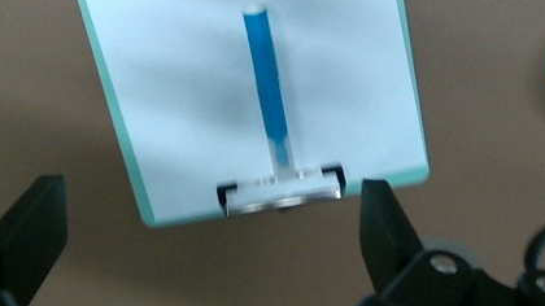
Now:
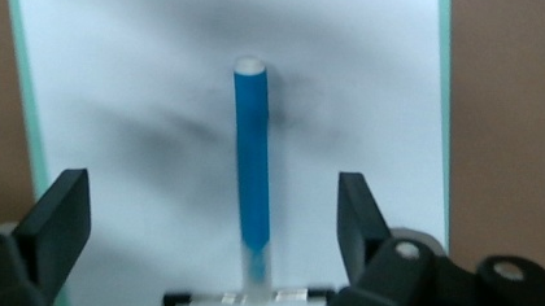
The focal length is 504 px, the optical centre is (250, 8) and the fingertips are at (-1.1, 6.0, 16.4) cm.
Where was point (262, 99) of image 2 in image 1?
[266, 31]
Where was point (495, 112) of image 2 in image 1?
[441, 18]
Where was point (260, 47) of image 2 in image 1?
out of view
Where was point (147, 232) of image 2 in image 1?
[198, 144]
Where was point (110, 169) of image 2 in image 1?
[167, 104]
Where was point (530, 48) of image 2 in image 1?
out of view
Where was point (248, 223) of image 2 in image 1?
[270, 123]
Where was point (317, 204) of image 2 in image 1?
[320, 104]
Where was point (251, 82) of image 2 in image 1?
[256, 20]
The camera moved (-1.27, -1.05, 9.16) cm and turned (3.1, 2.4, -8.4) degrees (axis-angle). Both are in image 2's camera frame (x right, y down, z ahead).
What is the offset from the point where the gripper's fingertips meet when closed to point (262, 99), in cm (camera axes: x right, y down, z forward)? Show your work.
Same point in image 1: (266, 31)
Lens distortion: small
Corrected for the turn = (266, 31) rotated by (-3.1, -2.4, 8.4) degrees = (239, 59)
Shift in y = 59 - 99 = -40 px
Pixels from centre = 59 - 8 = 51 px
Depth = (focal length * move down - pixels from centre * move ahead) / shift = (504 * (-1.05) - 51 * 9.16) / (-40) = (-529.2 - 467.16) / (-40) = -996.36 / (-40) = 24.9 cm
Right of the camera = (x - centre x) * depth / focal length = (262 - 250) * 24.9 / 504 = 0.6 cm
Down from the camera = (y - centre y) * depth / focal length = (99 - 8) * 24.9 / 504 = 4.5 cm
From the fingertips = (right, down, depth) - fingertips = (0.6, 4.5, 24.9) - (-1.1, 6.0, 16.4) = (1.7, -1.5, 8.5) cm
Between the fingers? no
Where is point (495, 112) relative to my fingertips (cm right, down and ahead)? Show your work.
Same point in image 1: (441, 18)
Lens distortion: small
Corrected for the turn = (441, 18) rotated by (-3.1, -2.4, 8.4) degrees = (413, 71)
Shift in x = 413 - 495 = -82 px
Pixels from centre = 413 - 250 = 163 px
Depth = (focal length * move right - pixels from centre * move ahead) / shift = (504 * (-1.27) - 163 * 9.16) / (-82) = (-640.08 - 1493.08) / (-82) = -2133.16 / (-82) = 26.0 cm
Right of the camera = (x - centre x) * depth / focal length = (495 - 250) * 26.0 / 504 = 12.6 cm
Down from the camera = (y - centre y) * depth / focal length = (112 - 8) * 26.0 / 504 = 5.4 cm
From the fingertips = (right, down, depth) - fingertips = (12.6, 5.4, 26.0) - (-1.1, 6.0, 16.4) = (13.7, -0.6, 9.6) cm
Between the fingers? no
